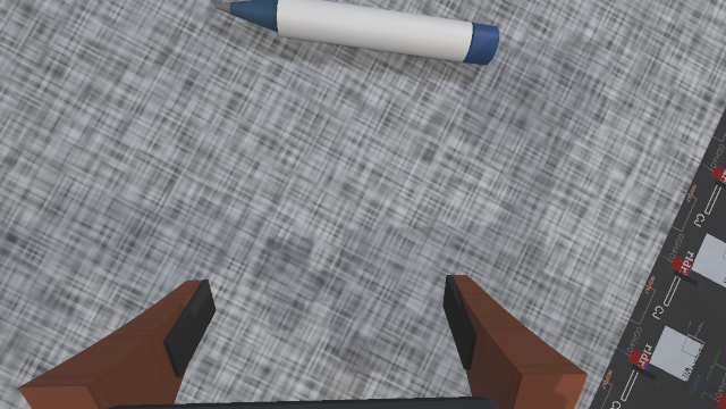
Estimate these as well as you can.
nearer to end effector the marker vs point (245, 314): point (245, 314)
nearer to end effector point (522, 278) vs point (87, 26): point (522, 278)
